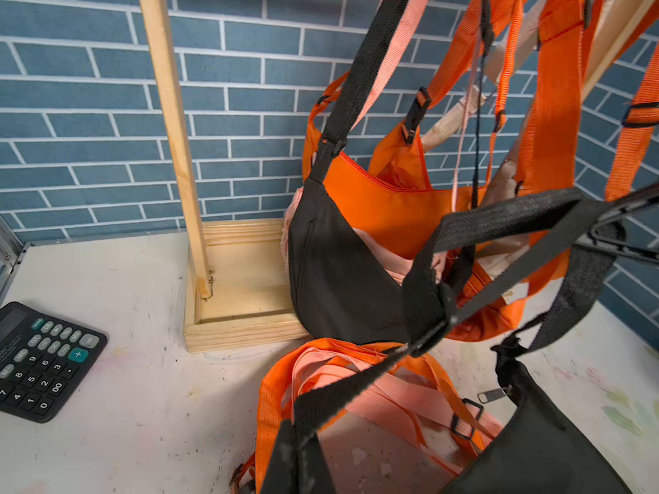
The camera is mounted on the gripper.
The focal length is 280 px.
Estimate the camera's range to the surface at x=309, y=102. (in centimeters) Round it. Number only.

54

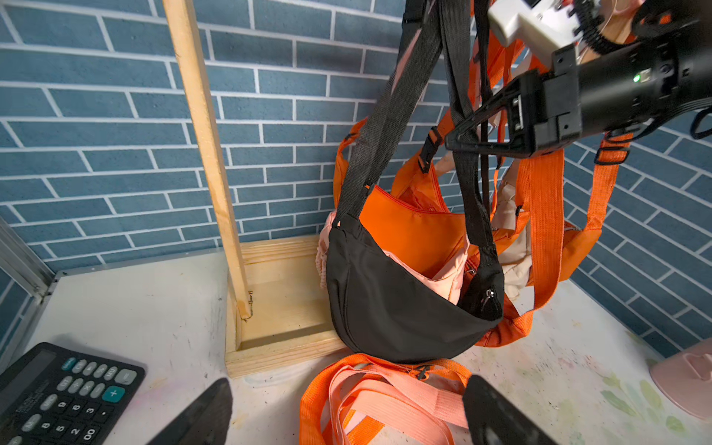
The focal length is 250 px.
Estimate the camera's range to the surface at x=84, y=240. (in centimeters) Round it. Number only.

48

